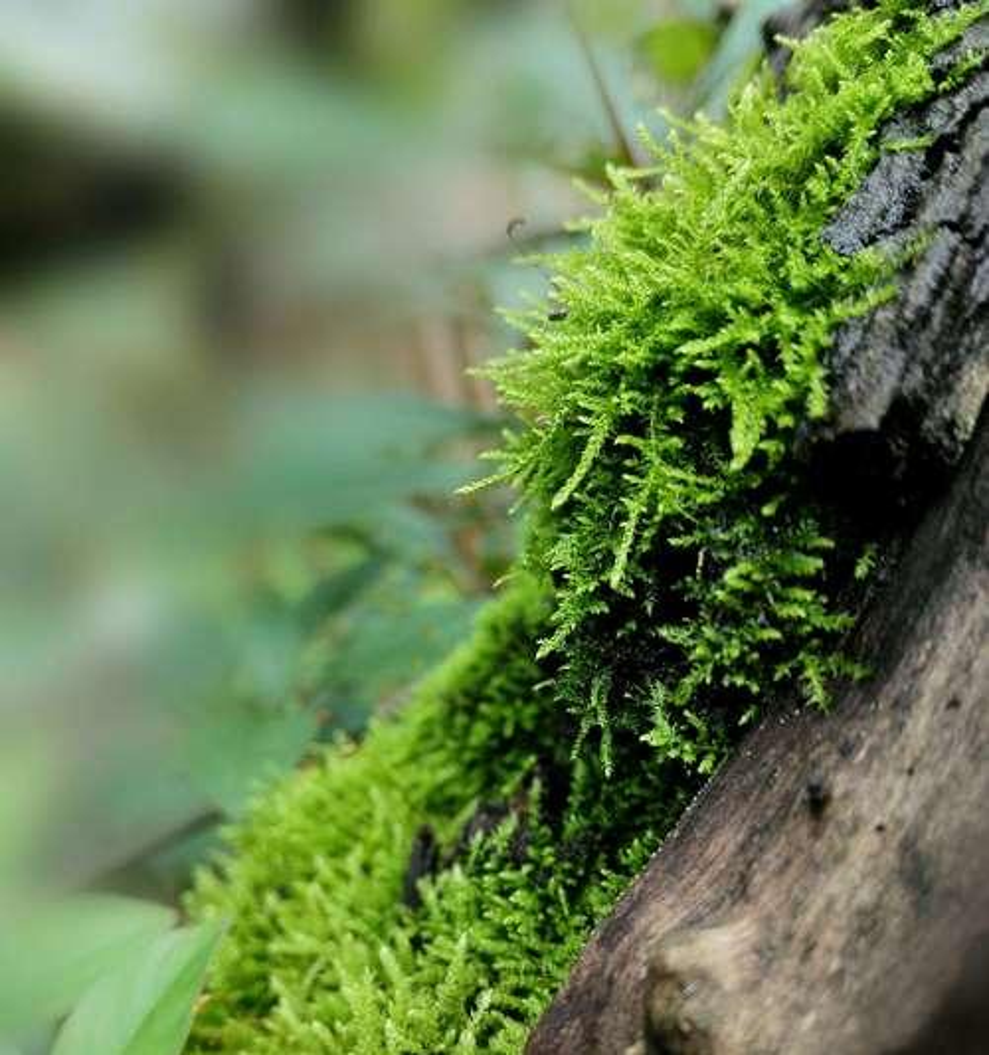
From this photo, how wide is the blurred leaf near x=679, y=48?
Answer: 0.011 meters
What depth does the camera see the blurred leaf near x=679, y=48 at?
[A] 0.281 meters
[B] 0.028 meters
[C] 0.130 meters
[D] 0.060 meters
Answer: A
